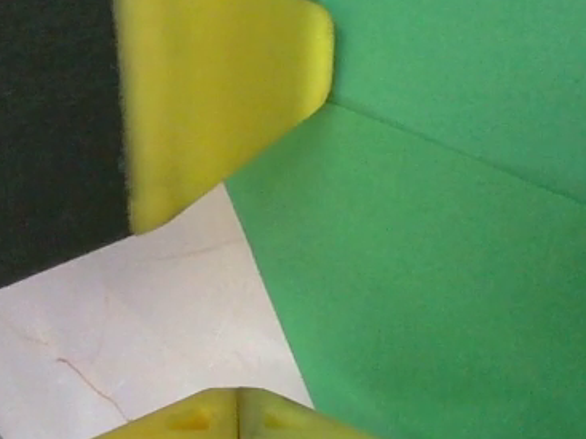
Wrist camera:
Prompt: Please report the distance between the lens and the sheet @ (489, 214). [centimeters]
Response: 8.9 cm

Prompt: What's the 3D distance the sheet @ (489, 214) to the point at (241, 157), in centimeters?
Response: 3.5 cm

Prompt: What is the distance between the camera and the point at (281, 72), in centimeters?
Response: 8.7 cm

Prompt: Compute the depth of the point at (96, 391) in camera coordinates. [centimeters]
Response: 17.3 cm

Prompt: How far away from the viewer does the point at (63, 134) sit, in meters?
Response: 0.070 m

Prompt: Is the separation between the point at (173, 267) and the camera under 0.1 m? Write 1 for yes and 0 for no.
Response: 0

